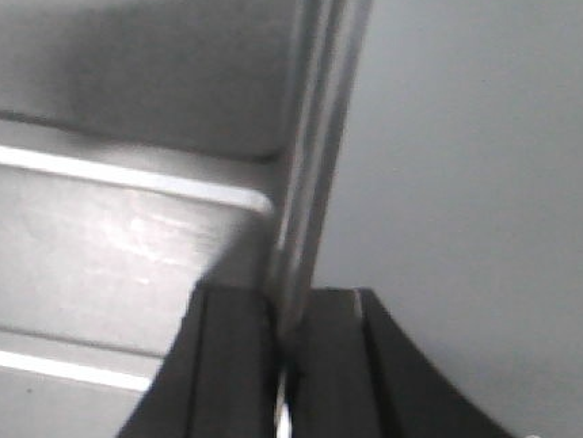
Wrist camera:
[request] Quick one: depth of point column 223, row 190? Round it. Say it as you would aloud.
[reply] thirteen centimetres
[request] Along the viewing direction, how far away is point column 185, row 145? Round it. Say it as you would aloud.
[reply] twelve centimetres
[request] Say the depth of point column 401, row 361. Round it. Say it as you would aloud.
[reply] nine centimetres
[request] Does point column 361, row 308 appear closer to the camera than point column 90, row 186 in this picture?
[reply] yes
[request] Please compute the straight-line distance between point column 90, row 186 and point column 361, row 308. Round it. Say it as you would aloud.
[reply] six centimetres
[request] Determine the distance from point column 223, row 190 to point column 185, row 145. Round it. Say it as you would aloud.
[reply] one centimetre
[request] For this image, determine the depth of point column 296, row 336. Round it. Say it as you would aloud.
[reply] ten centimetres
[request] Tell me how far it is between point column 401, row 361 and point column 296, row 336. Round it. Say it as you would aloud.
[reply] two centimetres
